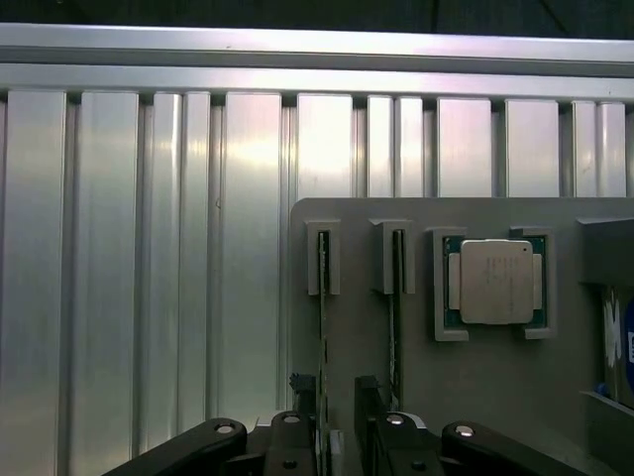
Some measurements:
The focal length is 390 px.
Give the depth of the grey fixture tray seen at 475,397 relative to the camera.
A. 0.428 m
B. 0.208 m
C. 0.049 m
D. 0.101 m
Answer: B. 0.208 m
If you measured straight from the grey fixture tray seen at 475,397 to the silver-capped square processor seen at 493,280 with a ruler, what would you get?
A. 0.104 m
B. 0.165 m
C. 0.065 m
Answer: C. 0.065 m
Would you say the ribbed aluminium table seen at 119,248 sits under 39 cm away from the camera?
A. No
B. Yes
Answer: B. Yes
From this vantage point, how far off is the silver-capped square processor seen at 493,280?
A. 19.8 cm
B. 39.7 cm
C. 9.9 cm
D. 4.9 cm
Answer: A. 19.8 cm
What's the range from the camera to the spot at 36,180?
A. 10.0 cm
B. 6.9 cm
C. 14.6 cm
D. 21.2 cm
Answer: D. 21.2 cm
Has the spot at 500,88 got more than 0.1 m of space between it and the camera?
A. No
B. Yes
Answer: B. Yes
